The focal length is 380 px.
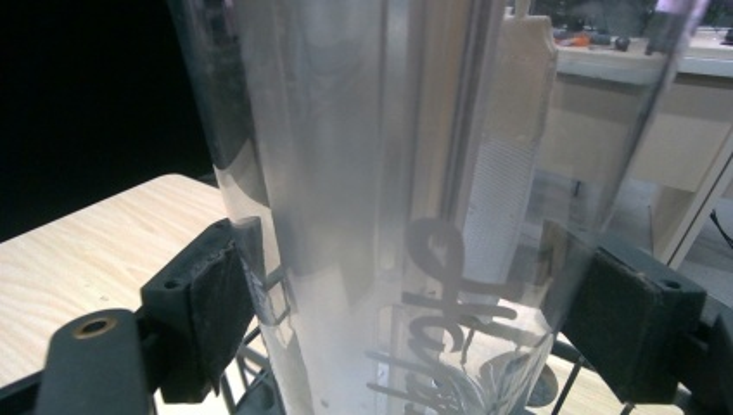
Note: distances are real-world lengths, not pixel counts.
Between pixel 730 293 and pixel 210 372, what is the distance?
1.749 metres

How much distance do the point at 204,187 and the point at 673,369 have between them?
565 millimetres

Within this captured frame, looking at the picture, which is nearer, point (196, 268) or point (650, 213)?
point (196, 268)

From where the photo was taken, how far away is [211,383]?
0.070m

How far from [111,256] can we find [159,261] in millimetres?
57

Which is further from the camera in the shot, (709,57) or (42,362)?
(709,57)

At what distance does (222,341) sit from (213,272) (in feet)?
0.048

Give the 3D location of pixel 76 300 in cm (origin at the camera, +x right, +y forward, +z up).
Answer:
(-27.8, 35.8, -8.9)

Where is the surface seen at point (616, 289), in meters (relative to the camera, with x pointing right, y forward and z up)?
(0.048, 0.071, -0.016)

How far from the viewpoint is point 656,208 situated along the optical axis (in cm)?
161.2

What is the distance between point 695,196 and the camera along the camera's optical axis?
3.985 ft

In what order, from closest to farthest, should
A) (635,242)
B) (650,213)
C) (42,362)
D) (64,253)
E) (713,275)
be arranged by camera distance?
(42,362) → (64,253) → (713,275) → (635,242) → (650,213)

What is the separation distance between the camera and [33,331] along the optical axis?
32.8 centimetres

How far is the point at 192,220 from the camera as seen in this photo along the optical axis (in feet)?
1.560

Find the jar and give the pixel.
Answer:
(372, 208)

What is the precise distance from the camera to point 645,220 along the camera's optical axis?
1.656 metres

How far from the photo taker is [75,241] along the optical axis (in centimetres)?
43.5

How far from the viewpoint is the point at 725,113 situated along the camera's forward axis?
1.126 meters
